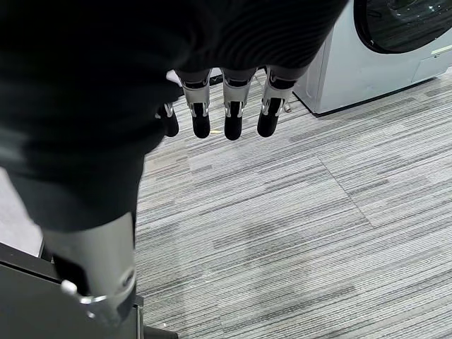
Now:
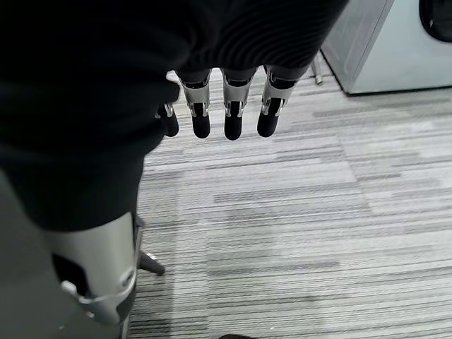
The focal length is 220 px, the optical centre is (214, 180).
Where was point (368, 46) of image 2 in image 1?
[322, 71]
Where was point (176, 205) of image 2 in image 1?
[176, 261]
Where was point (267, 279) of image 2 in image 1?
[286, 322]
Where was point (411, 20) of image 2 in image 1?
[354, 42]
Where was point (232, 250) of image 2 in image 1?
[243, 297]
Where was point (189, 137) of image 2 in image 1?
[178, 186]
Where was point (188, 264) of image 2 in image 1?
[201, 324]
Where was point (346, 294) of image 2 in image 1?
[370, 319]
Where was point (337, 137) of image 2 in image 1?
[317, 156]
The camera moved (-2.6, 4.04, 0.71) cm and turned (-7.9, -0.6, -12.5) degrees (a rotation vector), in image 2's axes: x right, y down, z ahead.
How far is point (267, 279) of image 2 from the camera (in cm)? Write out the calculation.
In image 1: (286, 322)
Lens distortion: small
Without the rotation = (286, 322) rotated by (7.9, 0.6, 12.5) degrees = (256, 294)
Parallax in y = 294 - 279 = 15 px
Pixels from centre = 294 - 180 = 114 px
Depth = (focal length * move down - pixels from centre * move ahead) / parallax = (220 * 4.04 - 114 * 0.71) / 15 = (888.8 - 80.94) / 15 = 807.86 / 15 = 53.9 cm
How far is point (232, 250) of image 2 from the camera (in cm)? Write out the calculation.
In image 1: (243, 297)
Lens distortion: small
Without the rotation = (243, 297) rotated by (7.9, 0.6, 12.5) degrees = (222, 264)
Parallax in y = 264 - 250 = 14 px
Pixels from centre = 264 - 180 = 84 px
Depth = (focal length * move down - pixels from centre * move ahead) / parallax = (220 * 4.04 - 84 * 0.71) / 14 = (888.8 - 59.64) / 14 = 829.16 / 14 = 59.2 cm
